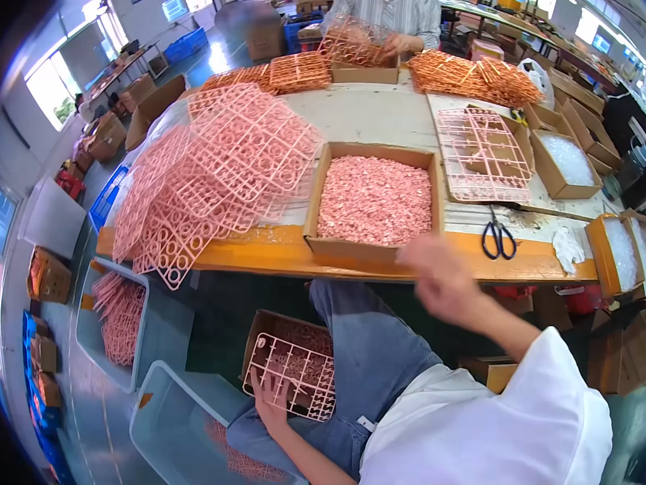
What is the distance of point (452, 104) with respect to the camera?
1.780 ft

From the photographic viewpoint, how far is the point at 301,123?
18.61 inches

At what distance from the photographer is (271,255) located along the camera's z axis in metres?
0.455

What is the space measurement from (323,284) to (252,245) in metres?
0.218

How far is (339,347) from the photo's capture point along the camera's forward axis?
520 mm

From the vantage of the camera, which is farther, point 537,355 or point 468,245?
point 468,245

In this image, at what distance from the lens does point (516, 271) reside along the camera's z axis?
0.361 meters

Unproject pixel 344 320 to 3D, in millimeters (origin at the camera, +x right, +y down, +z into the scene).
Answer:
(46, 175, 536)

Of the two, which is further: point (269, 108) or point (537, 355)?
point (269, 108)

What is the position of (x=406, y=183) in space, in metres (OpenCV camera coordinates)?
(0.150, -0.109, 0.424)

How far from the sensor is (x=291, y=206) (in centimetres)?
50.2

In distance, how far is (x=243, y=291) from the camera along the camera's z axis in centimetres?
156.4

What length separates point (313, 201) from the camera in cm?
40.5

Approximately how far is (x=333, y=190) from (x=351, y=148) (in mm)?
96

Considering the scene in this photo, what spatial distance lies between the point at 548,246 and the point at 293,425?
0.715 meters

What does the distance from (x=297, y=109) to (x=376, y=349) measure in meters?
0.616

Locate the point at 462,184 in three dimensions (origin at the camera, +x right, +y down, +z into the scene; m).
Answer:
(0.242, -0.105, 0.378)

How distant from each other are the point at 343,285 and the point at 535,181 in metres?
0.537

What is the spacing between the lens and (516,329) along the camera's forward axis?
257 millimetres

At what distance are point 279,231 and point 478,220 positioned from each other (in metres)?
0.387
